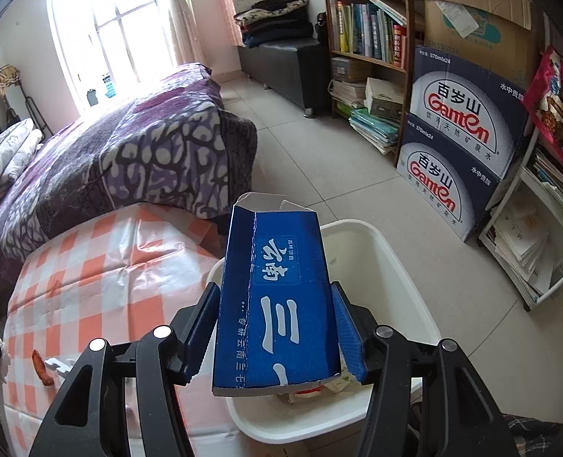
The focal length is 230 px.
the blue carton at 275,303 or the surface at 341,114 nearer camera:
The blue carton at 275,303.
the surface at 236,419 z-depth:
15.6 cm.
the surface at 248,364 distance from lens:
8.2 cm.
